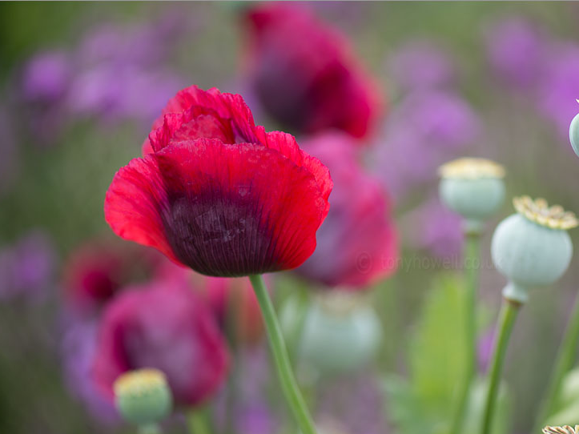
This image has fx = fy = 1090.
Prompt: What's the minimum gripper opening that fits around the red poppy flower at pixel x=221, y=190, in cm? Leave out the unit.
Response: 9.9

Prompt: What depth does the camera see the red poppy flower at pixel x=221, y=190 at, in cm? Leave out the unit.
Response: 51.5

